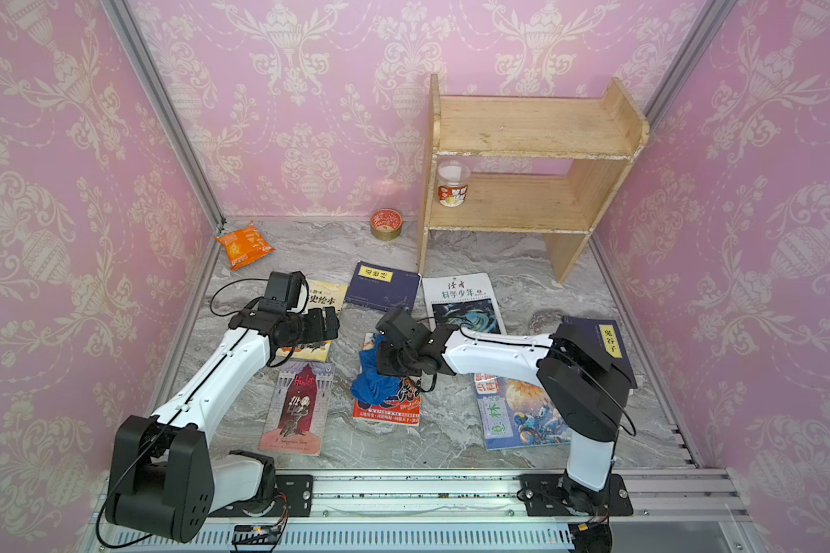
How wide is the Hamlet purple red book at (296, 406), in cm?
13.4
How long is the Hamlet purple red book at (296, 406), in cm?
19.7
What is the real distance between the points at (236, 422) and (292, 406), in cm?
12.1
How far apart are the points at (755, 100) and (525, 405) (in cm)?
74.2
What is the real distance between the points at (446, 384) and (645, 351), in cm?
53.6
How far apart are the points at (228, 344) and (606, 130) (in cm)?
82.4
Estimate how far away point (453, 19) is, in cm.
82.8
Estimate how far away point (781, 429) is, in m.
0.669
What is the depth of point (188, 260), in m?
1.107
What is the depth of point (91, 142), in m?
0.748
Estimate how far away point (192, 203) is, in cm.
114.4
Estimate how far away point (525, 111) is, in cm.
85.0
